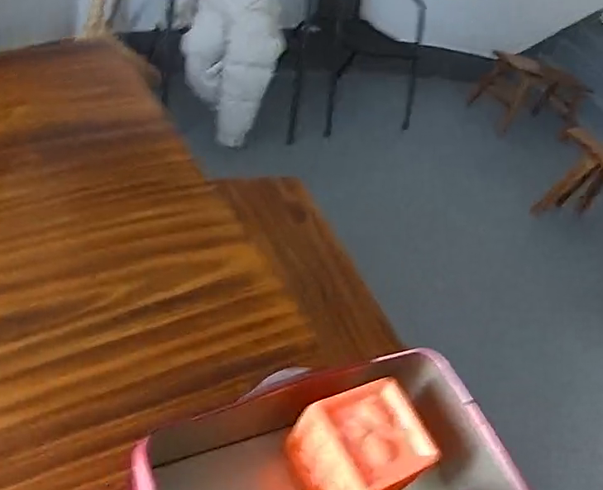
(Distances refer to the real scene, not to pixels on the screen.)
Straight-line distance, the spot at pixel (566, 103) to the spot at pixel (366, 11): 1.70 m.
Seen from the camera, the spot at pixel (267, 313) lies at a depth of 0.34 m.
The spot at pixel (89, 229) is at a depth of 0.36 m.
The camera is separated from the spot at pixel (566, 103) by 3.16 m.
